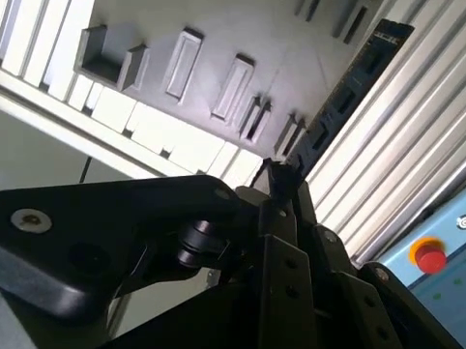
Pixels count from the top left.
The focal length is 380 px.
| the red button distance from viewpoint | 37.9 centimeters |
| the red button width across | 2.9 centimeters |
